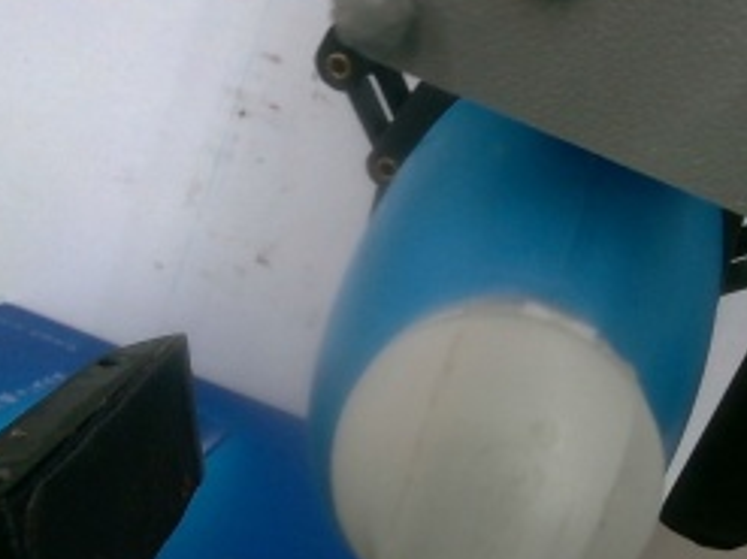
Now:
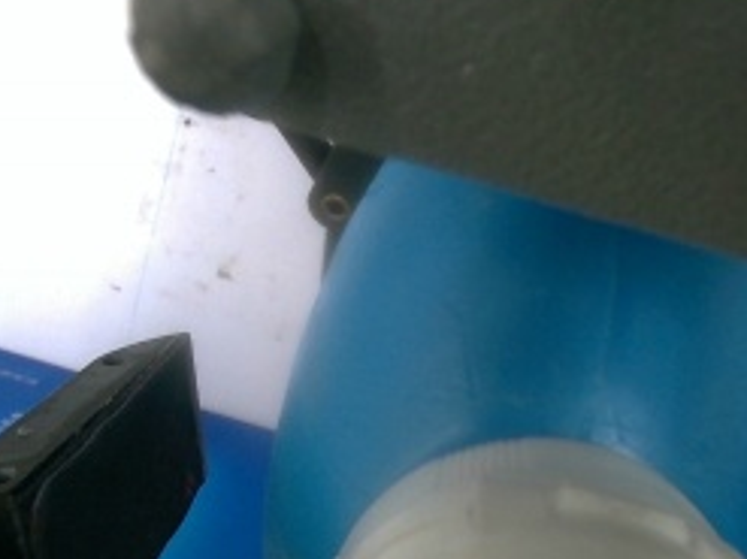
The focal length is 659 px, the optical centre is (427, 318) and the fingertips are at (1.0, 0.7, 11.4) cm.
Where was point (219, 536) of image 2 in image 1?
[245, 502]
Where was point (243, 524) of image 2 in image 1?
[268, 494]
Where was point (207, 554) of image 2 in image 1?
[234, 516]
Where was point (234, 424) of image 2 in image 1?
[262, 408]
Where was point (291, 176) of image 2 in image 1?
[337, 171]
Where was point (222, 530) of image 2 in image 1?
[248, 497]
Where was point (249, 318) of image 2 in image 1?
[283, 304]
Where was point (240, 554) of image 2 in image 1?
[265, 520]
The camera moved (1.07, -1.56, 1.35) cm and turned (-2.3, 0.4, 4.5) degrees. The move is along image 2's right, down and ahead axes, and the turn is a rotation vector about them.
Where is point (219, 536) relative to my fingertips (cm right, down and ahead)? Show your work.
Same point in image 1: (245, 502)
Lens distortion: small
Corrected for the turn = (245, 502) rotated by (2.3, -0.4, -4.5) degrees = (256, 488)
Shift in y = 488 - 536 = -48 px
Pixels from centre = 488 - 318 = 170 px
Depth = (focal length * move down - pixels from centre * move ahead) / shift = (659 * (-1.56) - 170 * 1.35) / (-48) = (-1028.04 - 229.5) / (-48) = -1257.54 / (-48) = 26.2 cm
Right of the camera = (x - centre x) * depth / focal length = (219 - 427) * 26.2 / 659 = -8.3 cm
Down from the camera = (y - centre y) * depth / focal length = (536 - 318) * 26.2 / 659 = 8.7 cm
From the fingertips = (right, down, depth) - fingertips = (-8.3, 8.7, 26.2) - (1.0, 0.7, 11.4) = (-9.3, 8.0, 14.8) cm
Between the fingers? no
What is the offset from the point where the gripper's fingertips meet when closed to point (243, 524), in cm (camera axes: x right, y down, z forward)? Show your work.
Same point in image 1: (268, 494)
Lens distortion: small
Corrected for the turn = (268, 494) rotated by (2.3, -0.4, -4.5) degrees = (278, 478)
Shift in y = 478 - 524 = -46 px
Pixels from centre = 478 - 318 = 160 px
Depth = (focal length * move down - pixels from centre * move ahead) / shift = (659 * (-1.56) - 160 * 1.35) / (-46) = (-1028.04 - 216) / (-46) = -1244.04 / (-46) = 27.0 cm
Right of the camera = (x - centre x) * depth / focal length = (243 - 427) * 27.0 / 659 = -7.5 cm
Down from the camera = (y - centre y) * depth / focal length = (524 - 318) * 27.0 / 659 = 8.4 cm
From the fingertips = (right, down, depth) - fingertips = (-7.5, 8.4, 27.0) - (1.0, 0.7, 11.4) = (-8.5, 7.7, 15.6) cm
Between the fingers? no
